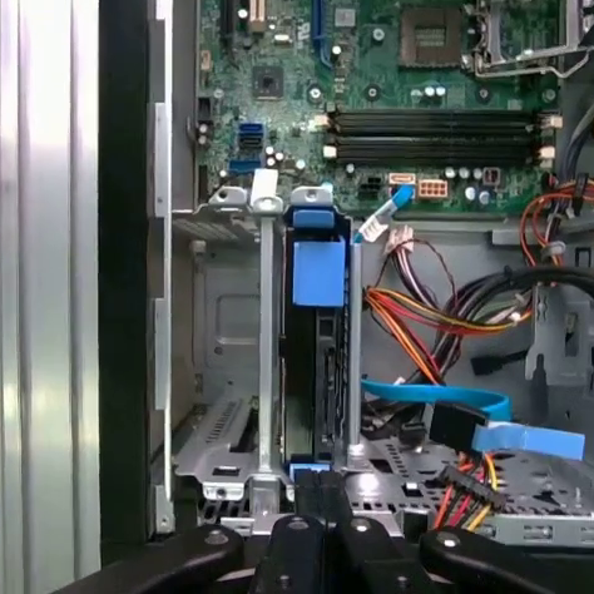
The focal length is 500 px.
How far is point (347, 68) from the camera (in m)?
0.334
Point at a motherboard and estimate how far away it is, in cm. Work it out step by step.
Location: (355, 93)
Endpoints: (198, 104), (557, 104)
Size in the image = 557 - 198 = 359 px
Real size: about 24.1 cm
Depth = focal length * real size / size in the image = 500 * 24.1 / 359 = 33.6 cm
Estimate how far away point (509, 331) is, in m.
0.350
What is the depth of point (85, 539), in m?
0.376
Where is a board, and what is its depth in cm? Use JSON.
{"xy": [361, 20], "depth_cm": 33.3}
